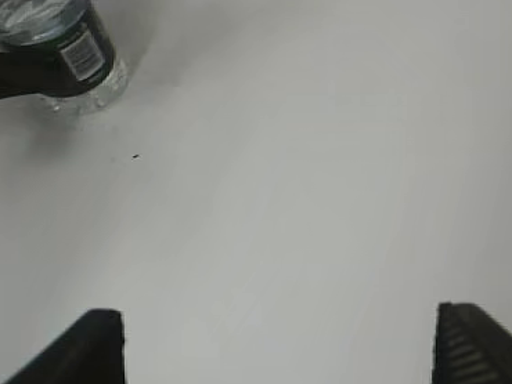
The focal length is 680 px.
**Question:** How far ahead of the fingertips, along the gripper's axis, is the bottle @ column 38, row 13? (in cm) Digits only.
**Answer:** 29.3

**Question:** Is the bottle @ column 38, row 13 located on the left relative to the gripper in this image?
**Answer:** Yes.

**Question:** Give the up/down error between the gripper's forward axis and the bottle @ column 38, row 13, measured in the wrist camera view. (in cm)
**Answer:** up: 2.0

